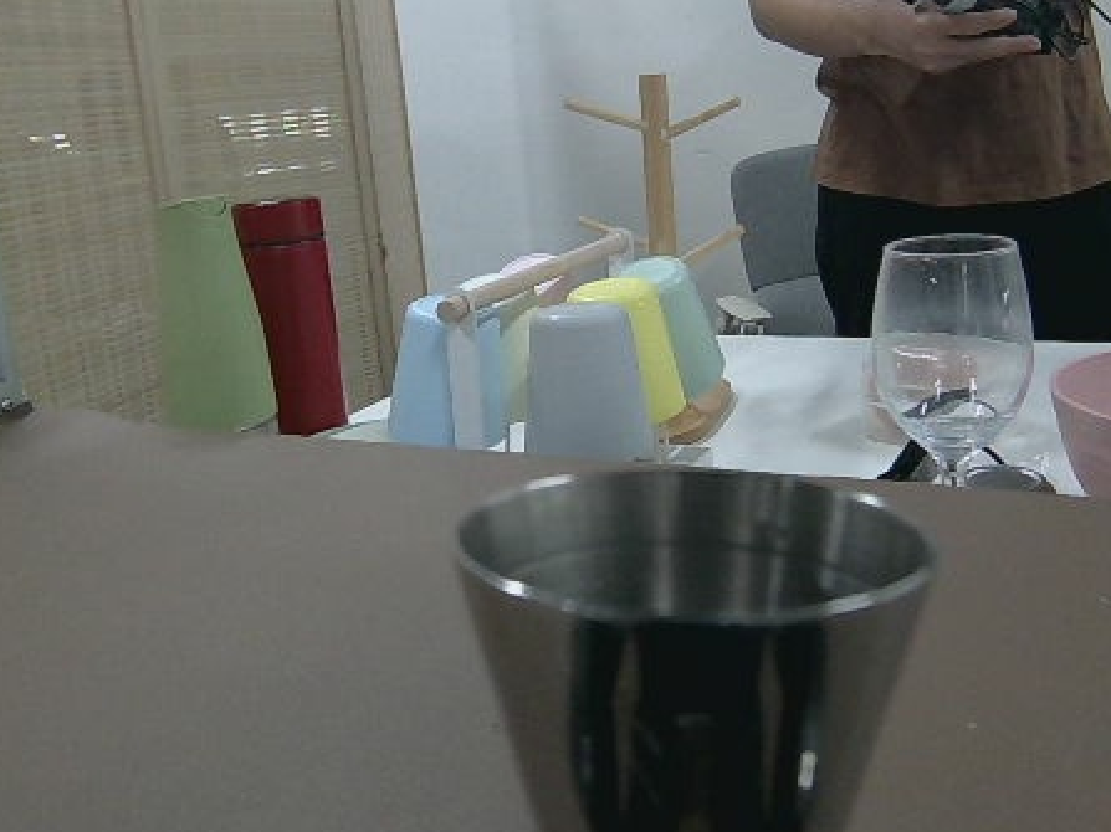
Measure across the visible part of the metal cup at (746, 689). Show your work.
True size ≈ 4.3 cm
Endpoints: (498, 689), (891, 689)
Size in pixels = 891 - 498 = 393 px
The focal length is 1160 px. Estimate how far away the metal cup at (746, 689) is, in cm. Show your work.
Distance from the camera = focal length · true size / size in pixels = 1160 · 4.3 / 393 = 12.7 cm
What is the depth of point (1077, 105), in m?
1.381
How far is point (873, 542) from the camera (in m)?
0.143
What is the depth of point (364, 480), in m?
0.572
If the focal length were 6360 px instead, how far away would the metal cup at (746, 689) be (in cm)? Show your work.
Distance from the camera = focal length · true size / size in pixels = 6360 · 4.3 / 393 = 69.6 cm
